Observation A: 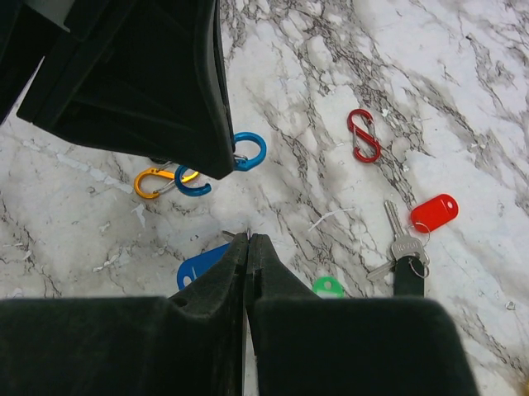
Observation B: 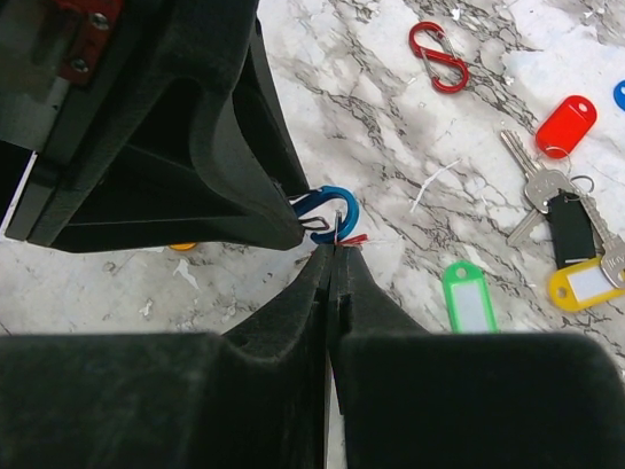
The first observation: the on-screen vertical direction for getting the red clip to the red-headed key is down
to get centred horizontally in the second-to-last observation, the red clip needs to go left.
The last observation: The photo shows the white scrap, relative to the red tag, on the left.
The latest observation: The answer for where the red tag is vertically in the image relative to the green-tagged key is up.
